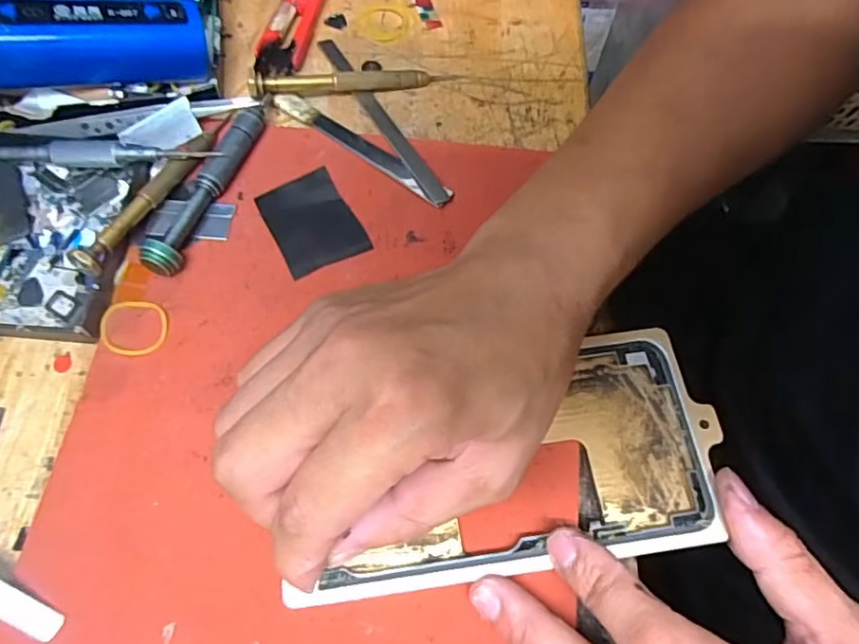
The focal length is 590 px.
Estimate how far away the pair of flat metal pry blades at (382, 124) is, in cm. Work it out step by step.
Edge pixels: (303, 101), (439, 207)
Actual span across the line of sight ≈ 8.7 cm
Apparent span = √((439 - 303)² + (207 - 101)²) = 172 px
Distance = focal length · actual span / apparent span = 590 · 8.7 / 172 = 29.8 cm
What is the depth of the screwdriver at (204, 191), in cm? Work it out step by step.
Edge pixels: (253, 106), (154, 272)
Actual span across the line of sight ≈ 8.9 cm
Apparent span = √((253 - 154)² + (272 - 106)²) = 193 px
Distance = focal length · actual span / apparent span = 590 · 8.9 / 193 = 27.2 cm
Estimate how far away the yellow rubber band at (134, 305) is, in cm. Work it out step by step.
Edge pixels: (99, 329), (168, 329)
Actual span across the line of sight ≈ 3.0 cm
Apparent span = 168 - 99 = 69 px
Distance = focal length · actual span / apparent span = 590 · 3.0 / 69 = 25.7 cm
